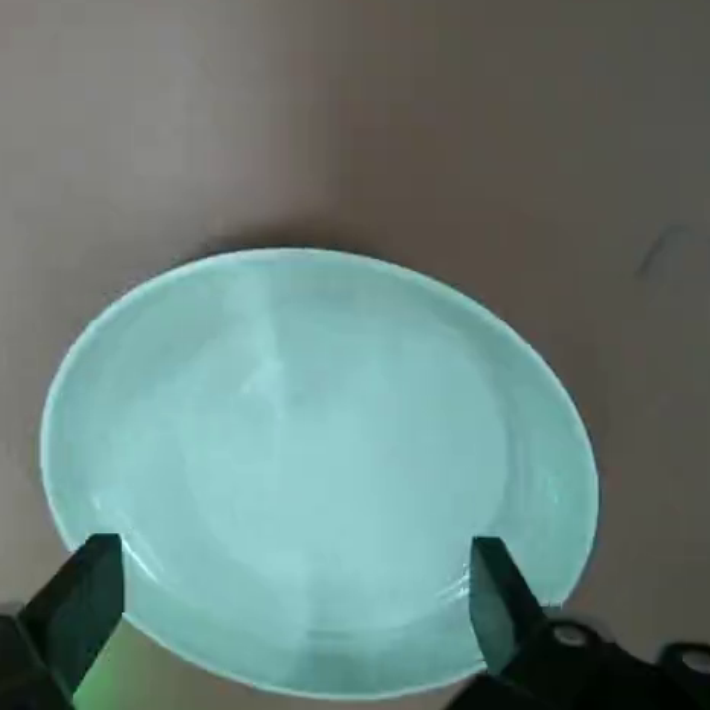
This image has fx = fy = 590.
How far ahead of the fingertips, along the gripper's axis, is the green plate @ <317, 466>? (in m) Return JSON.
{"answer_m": 0.069}

